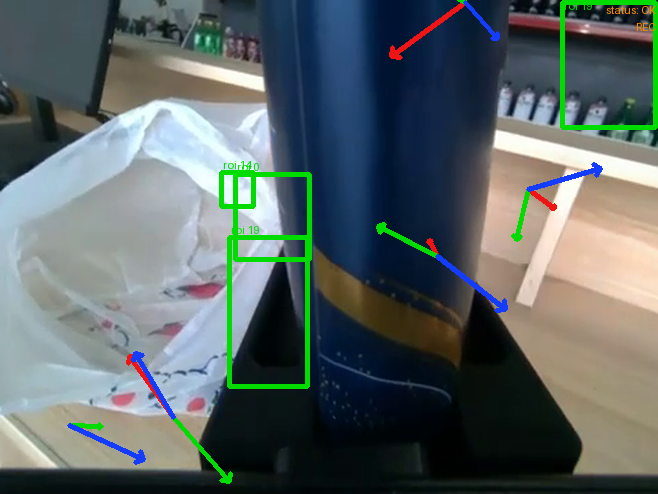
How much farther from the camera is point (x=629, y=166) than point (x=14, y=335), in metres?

0.096

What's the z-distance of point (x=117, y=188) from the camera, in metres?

0.416

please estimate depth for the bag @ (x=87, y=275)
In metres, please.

0.404

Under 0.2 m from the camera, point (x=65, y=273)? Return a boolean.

False

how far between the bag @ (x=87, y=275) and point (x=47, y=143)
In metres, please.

0.468

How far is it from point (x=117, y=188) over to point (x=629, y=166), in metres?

0.481

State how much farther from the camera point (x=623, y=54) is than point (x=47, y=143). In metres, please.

1.026

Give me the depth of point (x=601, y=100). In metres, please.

1.783

